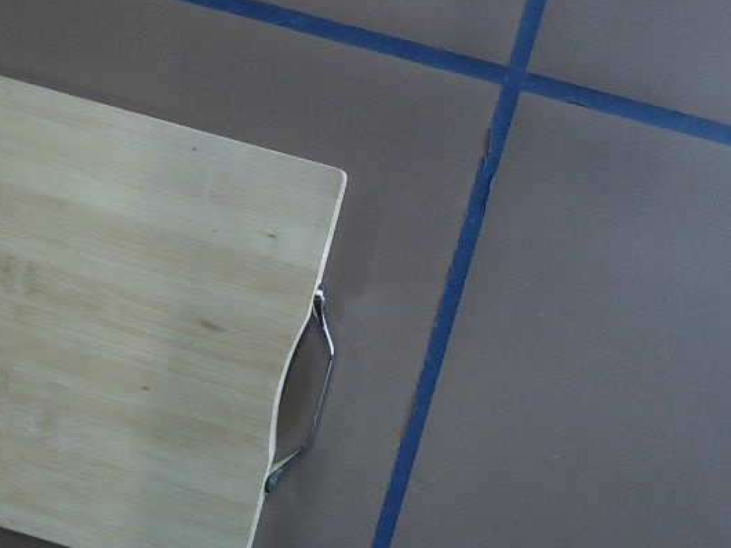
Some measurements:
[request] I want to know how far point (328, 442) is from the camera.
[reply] About 14.4 inches
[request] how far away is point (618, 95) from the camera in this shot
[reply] About 13.4 inches
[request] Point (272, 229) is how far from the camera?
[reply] About 13.7 inches
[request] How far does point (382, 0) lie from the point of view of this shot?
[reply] About 13.6 inches
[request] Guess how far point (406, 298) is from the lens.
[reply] About 14.0 inches
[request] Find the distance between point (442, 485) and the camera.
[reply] About 14.3 inches
